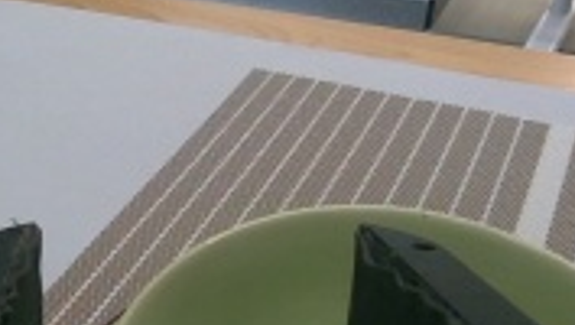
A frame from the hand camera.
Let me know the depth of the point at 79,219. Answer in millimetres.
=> 301 mm.
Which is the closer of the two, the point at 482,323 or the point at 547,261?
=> The point at 482,323.
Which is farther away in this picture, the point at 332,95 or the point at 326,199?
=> The point at 332,95.
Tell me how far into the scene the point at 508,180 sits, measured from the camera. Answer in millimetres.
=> 331 mm.
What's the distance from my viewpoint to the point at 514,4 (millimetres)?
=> 1980 mm.
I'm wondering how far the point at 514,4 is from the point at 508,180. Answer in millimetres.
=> 1757 mm.
